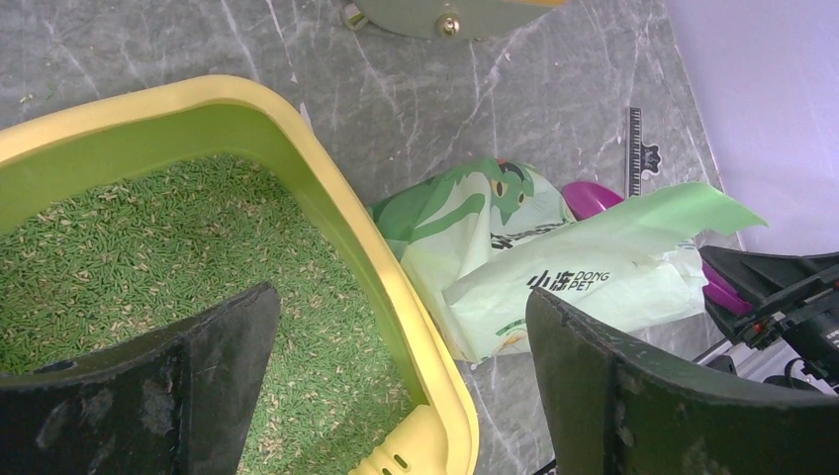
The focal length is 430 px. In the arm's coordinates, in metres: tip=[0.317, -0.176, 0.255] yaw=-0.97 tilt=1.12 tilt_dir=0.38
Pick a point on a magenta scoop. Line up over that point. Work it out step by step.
Magenta scoop: pixel (590, 198)
Spot straight below the gripper: (296, 305)
Error right in the image ≈ 0.326 m
Error up in the image ≈ 0.132 m
Image right, in the arm's axes = (cos(yaw), sin(yaw)) = (cos(-0.97), sin(-0.97)) = (0.565, -0.825)
Image up, in the arm's axes = (-sin(yaw), cos(yaw)) = (0.825, 0.565)
Move = error right × image right + error up × image up = 0.326 × (0.565, -0.825) + 0.132 × (0.825, 0.565) = (0.293, -0.194) m
Target = tip + move = (0.317, -0.176) + (0.293, -0.194) = (0.610, -0.370) m
Distance to move = √(0.293² + (-0.194)²) = 0.351 m
Lined up before moving (within 0.02 m)? 0.351 ≥ 0.02, so no
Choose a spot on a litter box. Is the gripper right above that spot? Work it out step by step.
Litter box: pixel (205, 116)
Spot straight below the gripper: (296, 305)
Error right in the image ≈ -0.076 m
Error up in the image ≈ 0.107 m
Image right, in the arm's axes = (cos(yaw), sin(yaw)) = (cos(-0.97), sin(-0.97)) = (0.565, -0.825)
Image up, in the arm's axes = (-sin(yaw), cos(yaw)) = (0.825, 0.565)
Move = error right × image right + error up × image up = -0.076 × (0.565, -0.825) + 0.107 × (0.825, 0.565) = (0.045, 0.123) m
Target = tip + move = (0.317, -0.176) + (0.045, 0.123) = (0.362, -0.053) m
Distance to move = √(0.045² + 0.123²) = 0.131 m
Lined up (within 0.02 m)? 0.131 ≥ 0.02, so no
